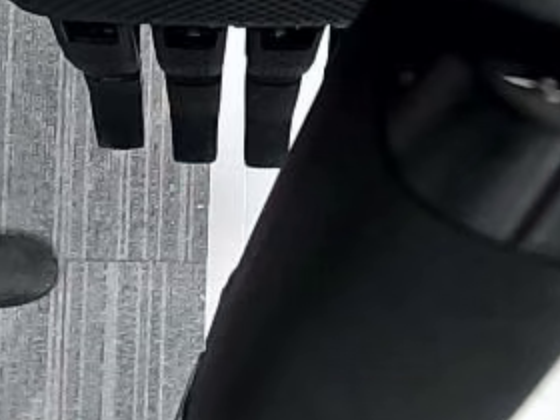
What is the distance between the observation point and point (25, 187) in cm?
55.8

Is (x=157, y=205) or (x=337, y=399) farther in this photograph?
(x=157, y=205)

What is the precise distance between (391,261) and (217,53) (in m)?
0.10

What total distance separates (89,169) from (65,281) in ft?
0.38

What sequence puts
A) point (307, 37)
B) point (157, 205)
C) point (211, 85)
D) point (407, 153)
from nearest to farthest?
point (407, 153) → point (307, 37) → point (211, 85) → point (157, 205)

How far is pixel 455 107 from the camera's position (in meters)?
0.04

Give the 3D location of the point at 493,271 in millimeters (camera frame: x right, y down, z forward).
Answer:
(15, 4, 45)

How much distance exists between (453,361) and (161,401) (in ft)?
2.02

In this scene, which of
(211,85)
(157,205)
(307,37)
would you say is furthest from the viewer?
(157,205)

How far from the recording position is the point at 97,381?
586 mm

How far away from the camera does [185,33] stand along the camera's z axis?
0.12 m

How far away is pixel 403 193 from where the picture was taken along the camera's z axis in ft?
0.14

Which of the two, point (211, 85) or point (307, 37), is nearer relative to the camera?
point (307, 37)

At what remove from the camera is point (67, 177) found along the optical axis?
578 mm

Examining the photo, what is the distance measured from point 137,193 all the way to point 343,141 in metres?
0.59

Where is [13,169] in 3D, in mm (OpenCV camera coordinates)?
(-257, -40, 553)

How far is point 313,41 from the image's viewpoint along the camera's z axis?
4.53 inches

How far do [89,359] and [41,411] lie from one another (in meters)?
0.07

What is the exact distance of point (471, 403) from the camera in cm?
5.2

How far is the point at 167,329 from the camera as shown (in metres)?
0.62

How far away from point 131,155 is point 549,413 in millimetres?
455

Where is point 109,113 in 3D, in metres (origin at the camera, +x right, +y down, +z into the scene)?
(-0.043, -0.024, 0.146)

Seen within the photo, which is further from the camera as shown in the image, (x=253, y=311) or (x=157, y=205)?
(x=157, y=205)
